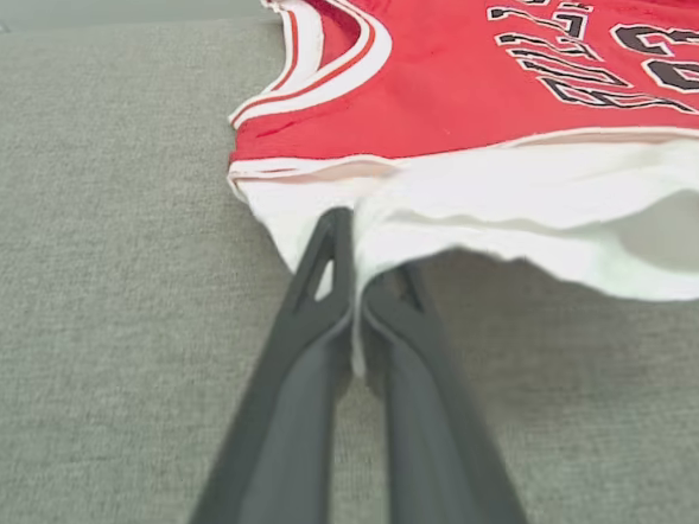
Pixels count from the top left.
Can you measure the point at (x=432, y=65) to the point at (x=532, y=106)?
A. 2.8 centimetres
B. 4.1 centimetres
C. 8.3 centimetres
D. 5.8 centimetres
D
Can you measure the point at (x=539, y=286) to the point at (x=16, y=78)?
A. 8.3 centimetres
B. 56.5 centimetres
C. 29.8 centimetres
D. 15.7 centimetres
C
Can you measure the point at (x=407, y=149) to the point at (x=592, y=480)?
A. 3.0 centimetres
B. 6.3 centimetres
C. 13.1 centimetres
C
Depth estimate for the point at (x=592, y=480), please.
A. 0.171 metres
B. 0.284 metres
A
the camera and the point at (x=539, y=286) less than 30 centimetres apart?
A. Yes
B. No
A
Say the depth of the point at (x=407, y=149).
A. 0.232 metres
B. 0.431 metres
A
